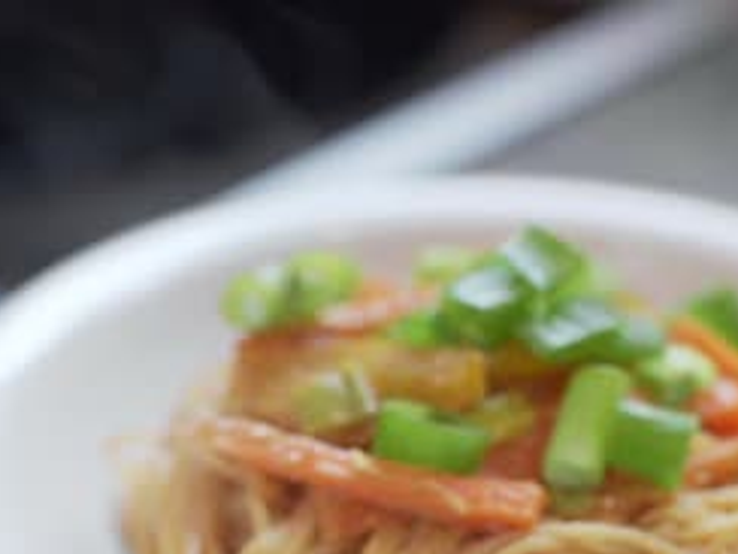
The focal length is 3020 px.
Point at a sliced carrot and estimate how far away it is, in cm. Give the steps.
Location: (379, 479)
Opposite edges: (201, 431), (539, 519)
Apparent span = sqrt((539 - 201)^2 + (519 - 431)^2) = 349 px
True span: about 6.3 cm
Depth = focal length * true span / apparent span = 3020 * 6.3 / 349 = 54.5 cm
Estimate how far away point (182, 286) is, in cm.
63.6
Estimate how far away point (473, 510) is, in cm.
54.3
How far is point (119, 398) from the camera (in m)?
0.622
